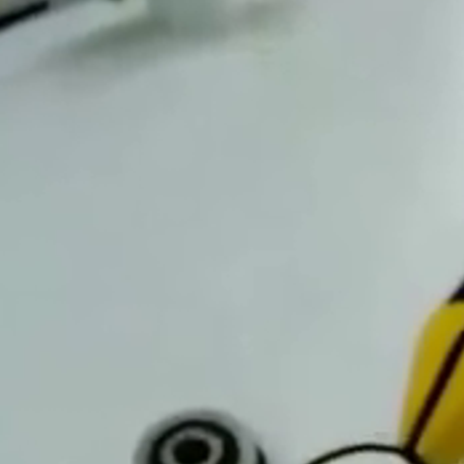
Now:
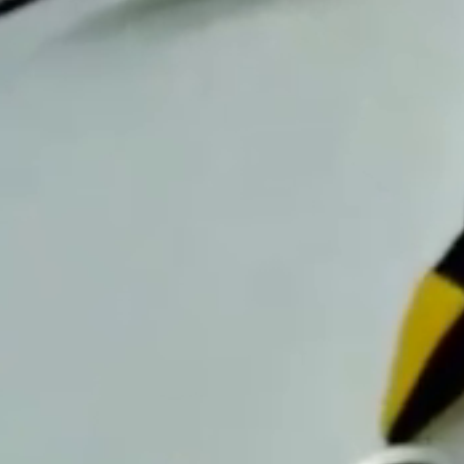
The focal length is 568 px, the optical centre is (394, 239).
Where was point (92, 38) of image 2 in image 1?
[51, 71]
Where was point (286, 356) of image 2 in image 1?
[150, 345]
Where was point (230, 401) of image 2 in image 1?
[104, 376]
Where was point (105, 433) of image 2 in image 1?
[15, 396]
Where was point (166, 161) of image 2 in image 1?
[92, 190]
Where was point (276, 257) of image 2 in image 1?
[159, 271]
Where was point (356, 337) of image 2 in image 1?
[203, 334]
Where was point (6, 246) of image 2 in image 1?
out of view
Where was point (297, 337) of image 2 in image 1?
[161, 332]
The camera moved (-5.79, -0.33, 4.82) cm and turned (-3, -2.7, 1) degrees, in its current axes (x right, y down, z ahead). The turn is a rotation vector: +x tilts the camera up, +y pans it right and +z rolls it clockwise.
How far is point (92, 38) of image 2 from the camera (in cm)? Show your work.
Same point in image 1: (51, 71)
Lens distortion: too large to triangulate
Estimated depth: about 56.0 cm
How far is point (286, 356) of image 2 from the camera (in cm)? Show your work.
Same point in image 1: (150, 345)
Lens distortion: too large to triangulate
Estimated depth: about 18.7 cm
